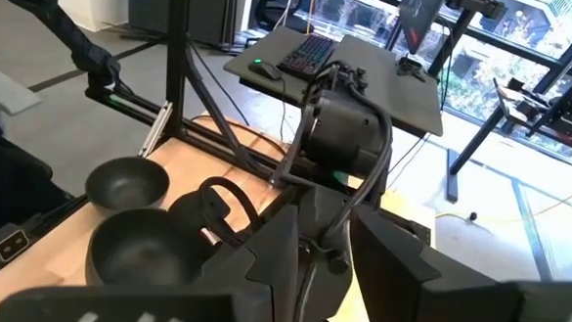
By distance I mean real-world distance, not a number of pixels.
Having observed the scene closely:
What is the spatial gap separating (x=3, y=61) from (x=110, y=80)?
2127 mm

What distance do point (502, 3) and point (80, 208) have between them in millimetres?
1345

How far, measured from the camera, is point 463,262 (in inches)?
77.15

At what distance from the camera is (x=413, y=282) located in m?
0.059

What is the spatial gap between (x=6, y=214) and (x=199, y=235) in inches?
28.88

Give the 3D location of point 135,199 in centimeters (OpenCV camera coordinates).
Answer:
(-31.6, 8.0, 67.4)

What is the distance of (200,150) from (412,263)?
0.844m

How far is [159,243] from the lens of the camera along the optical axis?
490 mm

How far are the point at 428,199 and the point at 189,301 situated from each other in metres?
2.581

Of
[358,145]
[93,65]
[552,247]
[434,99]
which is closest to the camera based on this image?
[358,145]

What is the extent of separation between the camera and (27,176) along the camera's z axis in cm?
93.4

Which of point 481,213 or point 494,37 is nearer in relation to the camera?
point 481,213

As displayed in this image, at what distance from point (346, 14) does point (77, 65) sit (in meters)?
3.149

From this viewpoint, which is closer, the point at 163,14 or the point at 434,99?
the point at 434,99

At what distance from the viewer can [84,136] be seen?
6.436 ft

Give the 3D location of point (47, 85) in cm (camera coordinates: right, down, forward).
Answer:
(-163.7, -51.7, 222.1)

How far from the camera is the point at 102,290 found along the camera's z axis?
0.036 meters

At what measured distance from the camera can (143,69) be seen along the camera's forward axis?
8.719 feet

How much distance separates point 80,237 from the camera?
604 millimetres

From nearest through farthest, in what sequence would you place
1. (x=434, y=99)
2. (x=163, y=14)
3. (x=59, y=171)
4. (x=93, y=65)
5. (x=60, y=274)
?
1. (x=60, y=274)
2. (x=93, y=65)
3. (x=434, y=99)
4. (x=59, y=171)
5. (x=163, y=14)

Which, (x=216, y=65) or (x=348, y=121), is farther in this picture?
(x=216, y=65)

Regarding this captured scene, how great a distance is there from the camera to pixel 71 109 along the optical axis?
2.120m

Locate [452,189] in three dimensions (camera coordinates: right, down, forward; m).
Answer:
(1.334, 0.227, 2.479)
